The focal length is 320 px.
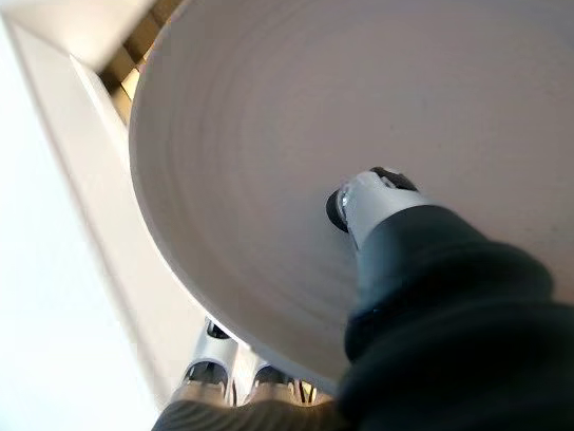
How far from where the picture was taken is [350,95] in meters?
0.143

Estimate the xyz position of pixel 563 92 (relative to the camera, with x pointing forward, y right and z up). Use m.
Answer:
(0.125, 0.109, 0.049)

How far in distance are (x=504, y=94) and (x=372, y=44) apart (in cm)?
5.9

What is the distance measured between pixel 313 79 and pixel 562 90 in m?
0.100

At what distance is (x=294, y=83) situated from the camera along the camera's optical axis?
14.5cm

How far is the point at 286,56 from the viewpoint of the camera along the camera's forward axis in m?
0.147

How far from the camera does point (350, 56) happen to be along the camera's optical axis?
5.80 inches

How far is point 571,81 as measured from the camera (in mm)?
125

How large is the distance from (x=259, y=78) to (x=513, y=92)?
10.5cm

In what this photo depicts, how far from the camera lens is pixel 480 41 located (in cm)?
13.9

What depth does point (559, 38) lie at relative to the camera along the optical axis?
13.0cm

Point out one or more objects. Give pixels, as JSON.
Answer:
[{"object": "plate", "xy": [412, 110]}]

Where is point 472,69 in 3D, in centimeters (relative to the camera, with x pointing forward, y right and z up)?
(13.8, 7.9, 6.2)

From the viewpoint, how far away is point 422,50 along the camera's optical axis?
14.4 cm
